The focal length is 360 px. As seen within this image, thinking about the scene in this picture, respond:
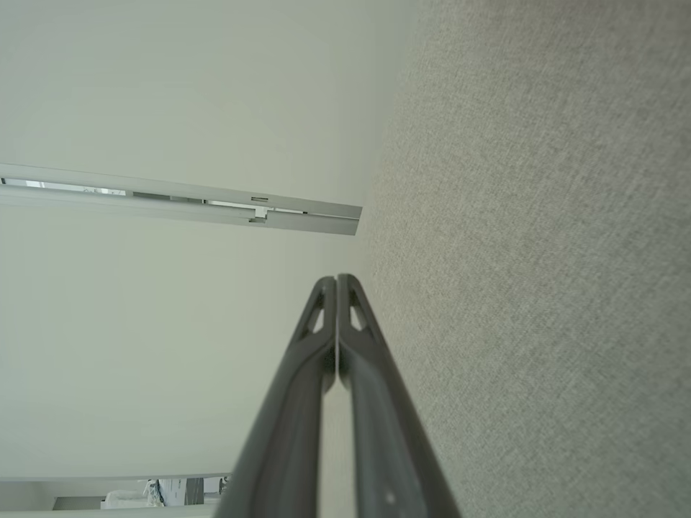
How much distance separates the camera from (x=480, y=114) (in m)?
0.222

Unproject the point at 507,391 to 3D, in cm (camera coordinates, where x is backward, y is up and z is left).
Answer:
(-17.8, -6.5, -7.9)

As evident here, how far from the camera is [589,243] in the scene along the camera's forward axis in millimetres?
146

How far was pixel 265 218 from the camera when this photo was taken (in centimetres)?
77.7

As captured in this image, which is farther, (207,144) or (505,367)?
(207,144)

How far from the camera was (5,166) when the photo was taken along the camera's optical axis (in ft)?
2.056

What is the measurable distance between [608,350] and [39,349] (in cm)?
115.5

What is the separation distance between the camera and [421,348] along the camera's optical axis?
256mm

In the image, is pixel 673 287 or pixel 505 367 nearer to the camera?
pixel 673 287

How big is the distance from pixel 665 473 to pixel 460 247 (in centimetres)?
14.0

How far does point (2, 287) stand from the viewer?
751mm

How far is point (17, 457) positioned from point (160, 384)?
0.594 meters

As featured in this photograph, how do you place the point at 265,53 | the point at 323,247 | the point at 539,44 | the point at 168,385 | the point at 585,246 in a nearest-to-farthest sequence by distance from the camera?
1. the point at 585,246
2. the point at 539,44
3. the point at 265,53
4. the point at 323,247
5. the point at 168,385

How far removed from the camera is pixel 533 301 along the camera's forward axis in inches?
6.65

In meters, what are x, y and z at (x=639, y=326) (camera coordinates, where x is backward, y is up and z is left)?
(-0.126, -0.023, -0.102)

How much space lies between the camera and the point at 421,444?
59mm

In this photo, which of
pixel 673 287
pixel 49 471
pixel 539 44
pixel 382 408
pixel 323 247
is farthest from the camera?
pixel 49 471

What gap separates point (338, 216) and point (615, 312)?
2.264 feet

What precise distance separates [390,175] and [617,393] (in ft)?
0.897

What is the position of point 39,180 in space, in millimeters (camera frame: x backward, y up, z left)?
(-651, 155, 605)

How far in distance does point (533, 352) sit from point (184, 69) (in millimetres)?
690

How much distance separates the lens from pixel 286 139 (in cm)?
70.0

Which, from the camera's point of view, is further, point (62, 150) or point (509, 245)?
point (62, 150)
